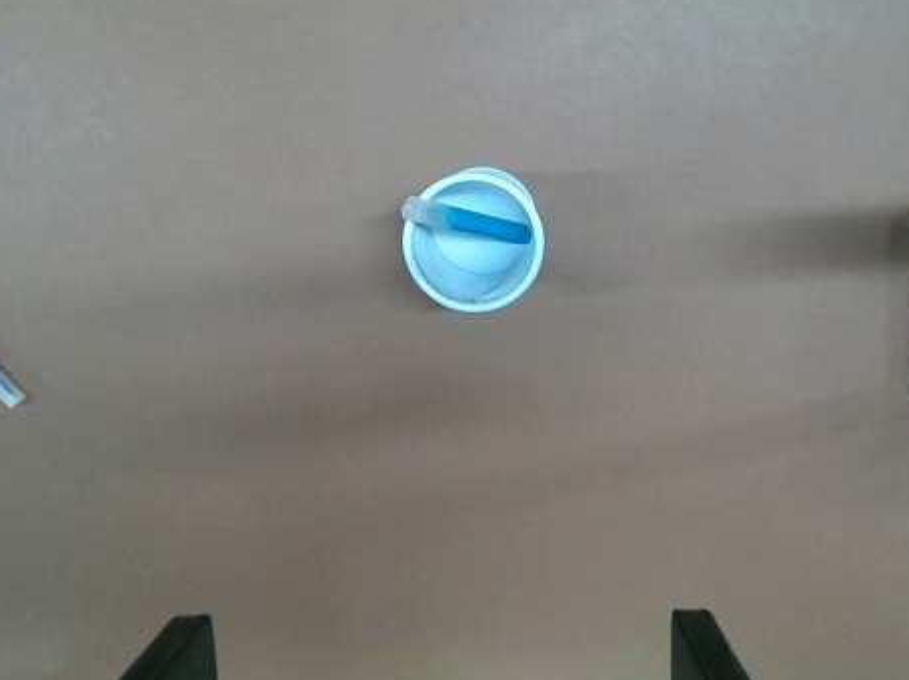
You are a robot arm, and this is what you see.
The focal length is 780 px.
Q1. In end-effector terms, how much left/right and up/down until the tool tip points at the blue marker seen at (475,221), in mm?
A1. Right by 0 millimetres, up by 101 millimetres

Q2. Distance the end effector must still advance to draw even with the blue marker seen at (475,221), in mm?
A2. Approx. 417 millimetres

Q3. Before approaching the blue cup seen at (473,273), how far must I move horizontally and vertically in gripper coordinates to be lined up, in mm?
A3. Left by 1 millimetre, up by 63 millimetres

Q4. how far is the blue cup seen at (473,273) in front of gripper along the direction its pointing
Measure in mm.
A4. Approx. 429 millimetres

